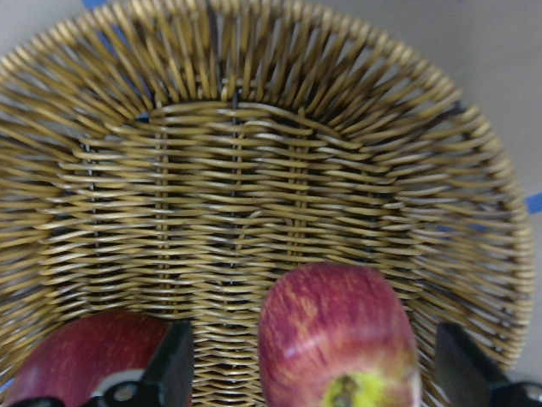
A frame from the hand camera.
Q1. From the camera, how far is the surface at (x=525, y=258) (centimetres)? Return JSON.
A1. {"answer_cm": 17.3}

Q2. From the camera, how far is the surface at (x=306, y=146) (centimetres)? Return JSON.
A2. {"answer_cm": 19.6}

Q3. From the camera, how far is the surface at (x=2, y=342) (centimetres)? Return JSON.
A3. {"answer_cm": 20.2}

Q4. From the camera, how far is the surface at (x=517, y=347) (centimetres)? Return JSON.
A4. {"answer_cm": 18.6}

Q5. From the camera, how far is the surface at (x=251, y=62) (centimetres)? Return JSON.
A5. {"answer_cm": 17.4}

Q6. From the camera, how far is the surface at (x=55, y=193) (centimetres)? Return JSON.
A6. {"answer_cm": 20.1}

